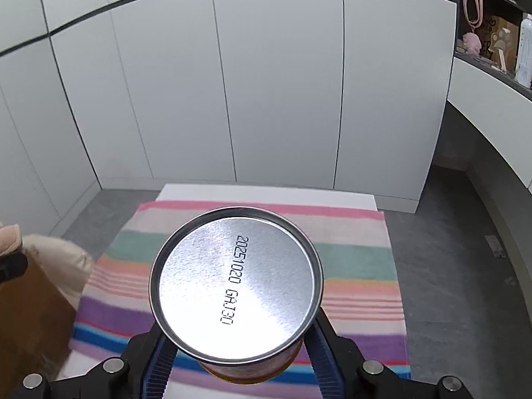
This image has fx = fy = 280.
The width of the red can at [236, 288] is 0.05 m.
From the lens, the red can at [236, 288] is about 0.08 m away.
